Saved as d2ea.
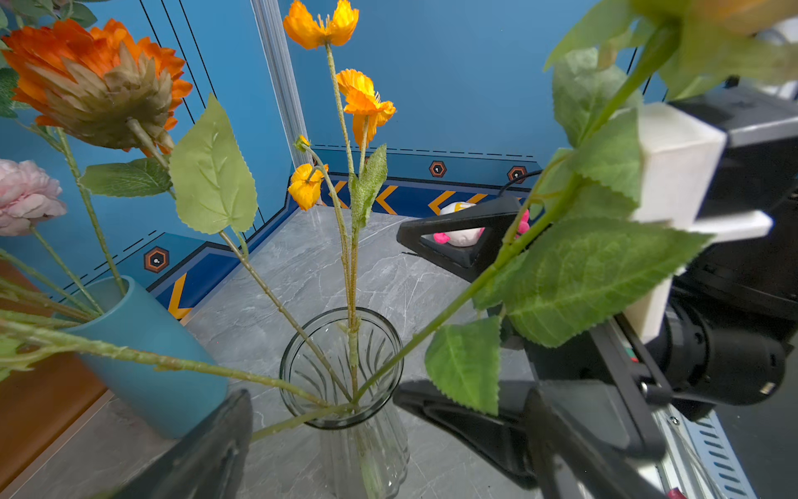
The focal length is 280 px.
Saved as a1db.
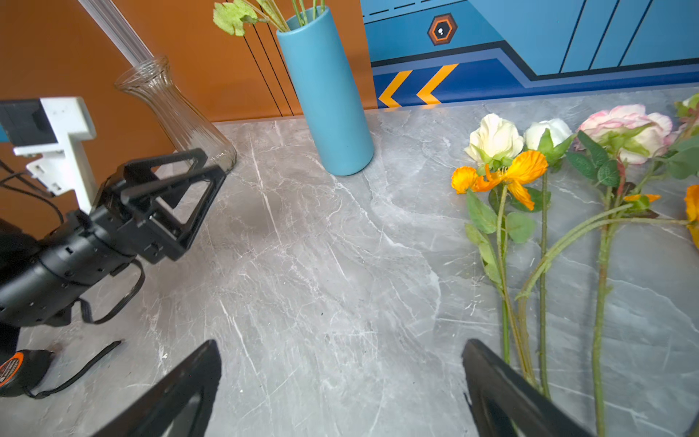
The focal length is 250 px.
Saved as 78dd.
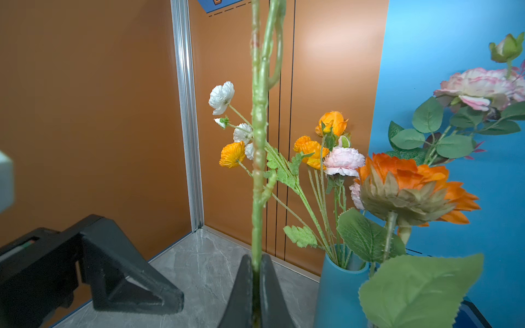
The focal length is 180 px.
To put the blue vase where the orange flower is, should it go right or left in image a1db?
right
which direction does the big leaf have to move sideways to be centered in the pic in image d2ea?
right
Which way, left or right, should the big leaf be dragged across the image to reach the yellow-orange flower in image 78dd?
left
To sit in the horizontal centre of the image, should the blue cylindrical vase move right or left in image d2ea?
right
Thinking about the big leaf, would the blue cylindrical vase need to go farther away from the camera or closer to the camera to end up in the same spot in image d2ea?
closer
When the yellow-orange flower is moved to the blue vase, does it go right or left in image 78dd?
right
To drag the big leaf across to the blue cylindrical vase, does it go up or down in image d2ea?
down
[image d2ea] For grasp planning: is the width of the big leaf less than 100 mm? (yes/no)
yes
